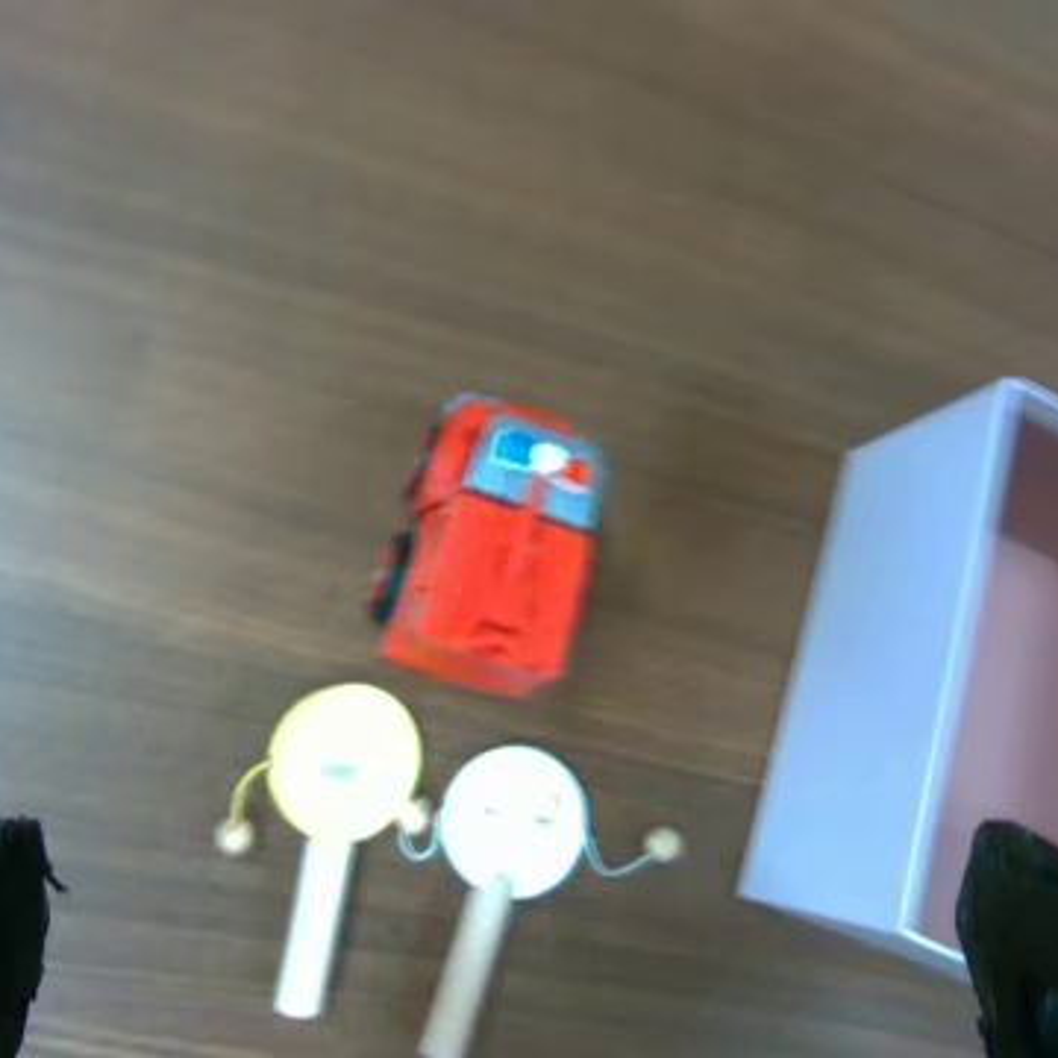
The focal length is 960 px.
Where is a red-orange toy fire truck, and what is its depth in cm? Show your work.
Position in the image: (480, 583)
Edge pixels: (414, 522), (586, 574)
Size in the image = sqrt((586 - 414)^2 + (574 - 522)^2) = 180 px
Actual size ≈ 5.7 cm
Distance from the camera = focal length * actual size / size in the image = 960 * 5.7 / 180 = 30.4 cm
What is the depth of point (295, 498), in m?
0.336
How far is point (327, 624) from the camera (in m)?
0.330
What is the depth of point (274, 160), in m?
0.364
